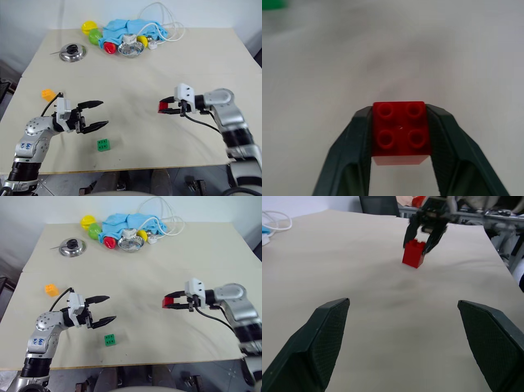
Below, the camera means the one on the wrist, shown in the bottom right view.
Q1. how wide the red cube located at <414, 253> is? Tell me briefly.
A1. The red cube located at <414, 253> is roughly 0.043 metres across.

Q2. Give me the range from the camera to the red cube located at <414, 253>. Tell me briefly.
A2. The distance between the lens and the red cube located at <414, 253> is 0.342 metres.

